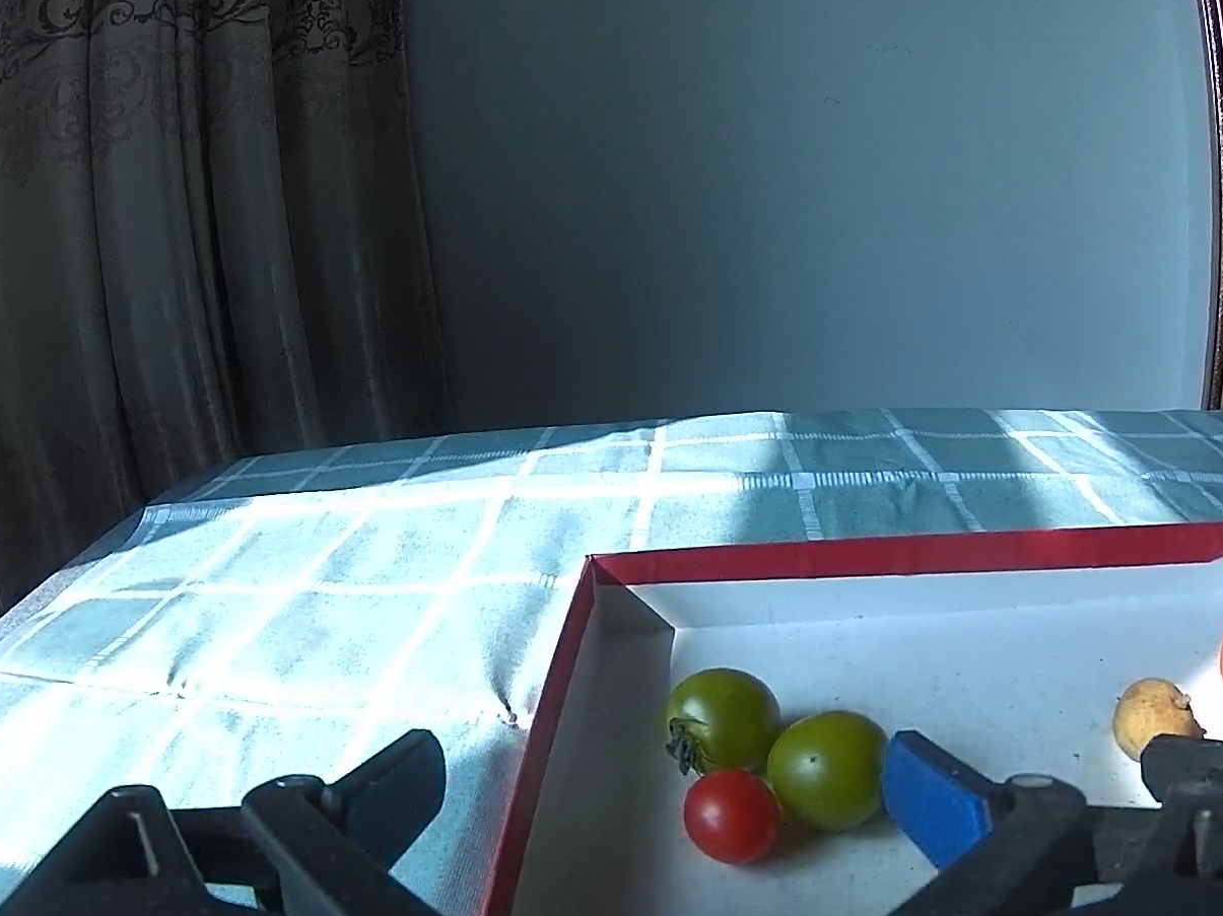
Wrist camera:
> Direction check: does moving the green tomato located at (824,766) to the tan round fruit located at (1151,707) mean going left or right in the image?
right
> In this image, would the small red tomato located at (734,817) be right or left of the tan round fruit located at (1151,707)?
left
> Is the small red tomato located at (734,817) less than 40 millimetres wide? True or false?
true
